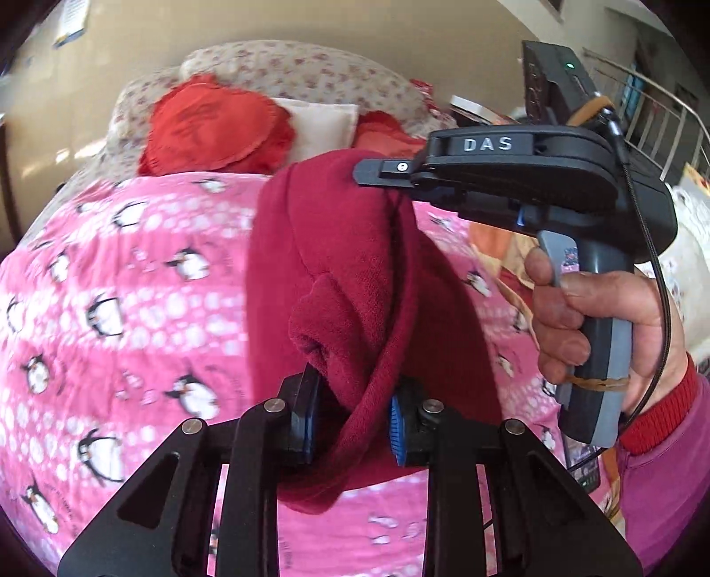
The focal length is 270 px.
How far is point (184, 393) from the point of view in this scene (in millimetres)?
204

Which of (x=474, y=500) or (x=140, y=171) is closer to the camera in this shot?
(x=474, y=500)

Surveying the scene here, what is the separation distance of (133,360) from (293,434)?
0.767 ft

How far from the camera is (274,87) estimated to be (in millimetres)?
655

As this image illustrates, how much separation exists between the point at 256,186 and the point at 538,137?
0.380 meters

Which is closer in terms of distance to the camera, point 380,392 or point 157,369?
point 380,392

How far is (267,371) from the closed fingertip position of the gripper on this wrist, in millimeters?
53

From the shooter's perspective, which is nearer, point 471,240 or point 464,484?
point 464,484

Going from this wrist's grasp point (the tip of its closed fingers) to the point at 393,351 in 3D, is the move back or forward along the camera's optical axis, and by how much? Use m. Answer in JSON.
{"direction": "back", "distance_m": 0.026}

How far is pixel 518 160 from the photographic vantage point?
0.083m

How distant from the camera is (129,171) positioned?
0.502 metres

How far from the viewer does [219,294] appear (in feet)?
0.837

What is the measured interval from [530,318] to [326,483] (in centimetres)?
48.6

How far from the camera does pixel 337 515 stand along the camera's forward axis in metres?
0.166

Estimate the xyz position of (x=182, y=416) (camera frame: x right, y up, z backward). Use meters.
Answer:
(-0.149, -0.112, -0.190)

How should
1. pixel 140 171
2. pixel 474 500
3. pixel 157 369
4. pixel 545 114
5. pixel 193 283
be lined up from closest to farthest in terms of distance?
pixel 474 500, pixel 545 114, pixel 157 369, pixel 193 283, pixel 140 171

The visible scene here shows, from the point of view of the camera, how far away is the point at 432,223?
455mm

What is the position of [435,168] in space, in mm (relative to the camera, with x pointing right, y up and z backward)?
(40, 58, -117)

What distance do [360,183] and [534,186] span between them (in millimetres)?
106

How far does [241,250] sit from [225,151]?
0.407 metres

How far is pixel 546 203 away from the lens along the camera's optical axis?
10.2 cm

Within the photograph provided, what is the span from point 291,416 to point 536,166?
12.5cm

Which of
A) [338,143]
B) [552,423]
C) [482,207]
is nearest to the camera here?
[482,207]

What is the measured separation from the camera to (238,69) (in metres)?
0.578

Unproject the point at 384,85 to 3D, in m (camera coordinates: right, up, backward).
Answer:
(0.119, 0.740, -0.783)

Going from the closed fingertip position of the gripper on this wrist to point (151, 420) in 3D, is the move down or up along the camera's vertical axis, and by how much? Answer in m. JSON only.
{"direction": "down", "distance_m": 0.081}

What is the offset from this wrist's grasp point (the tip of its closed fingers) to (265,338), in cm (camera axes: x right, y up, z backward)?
(-5.0, 0.6, -2.5)
